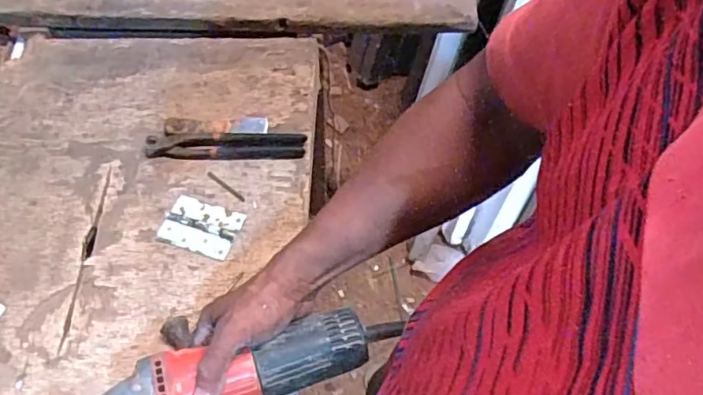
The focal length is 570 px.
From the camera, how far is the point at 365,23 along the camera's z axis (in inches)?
36.41

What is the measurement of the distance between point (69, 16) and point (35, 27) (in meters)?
0.066

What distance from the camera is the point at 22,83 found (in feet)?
2.757

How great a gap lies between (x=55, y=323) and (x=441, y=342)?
501 mm

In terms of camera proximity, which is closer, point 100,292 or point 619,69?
point 619,69

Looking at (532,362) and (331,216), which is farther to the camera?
(331,216)

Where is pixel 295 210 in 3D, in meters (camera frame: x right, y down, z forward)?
(-0.073, 0.018, 0.730)

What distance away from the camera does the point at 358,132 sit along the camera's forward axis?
4.868 ft

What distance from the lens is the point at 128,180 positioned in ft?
2.470

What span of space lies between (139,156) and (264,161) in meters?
0.178

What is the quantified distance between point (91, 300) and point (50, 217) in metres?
0.145

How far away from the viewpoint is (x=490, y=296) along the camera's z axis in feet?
0.911

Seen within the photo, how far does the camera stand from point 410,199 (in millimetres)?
441

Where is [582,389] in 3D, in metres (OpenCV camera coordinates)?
(0.084, 0.071, 0.213)

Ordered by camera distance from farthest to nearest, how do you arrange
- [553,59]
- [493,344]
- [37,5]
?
[37,5] > [553,59] > [493,344]

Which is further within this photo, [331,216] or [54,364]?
[54,364]

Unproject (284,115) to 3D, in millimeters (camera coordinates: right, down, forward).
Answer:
(-99, -119, 829)

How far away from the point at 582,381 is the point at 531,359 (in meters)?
0.031

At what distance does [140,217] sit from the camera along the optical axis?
0.718 meters

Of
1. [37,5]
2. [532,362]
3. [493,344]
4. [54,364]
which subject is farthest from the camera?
[37,5]

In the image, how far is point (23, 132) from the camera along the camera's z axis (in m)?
0.794

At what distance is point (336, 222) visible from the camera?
0.463 metres

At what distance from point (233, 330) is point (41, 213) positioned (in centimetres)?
42.0
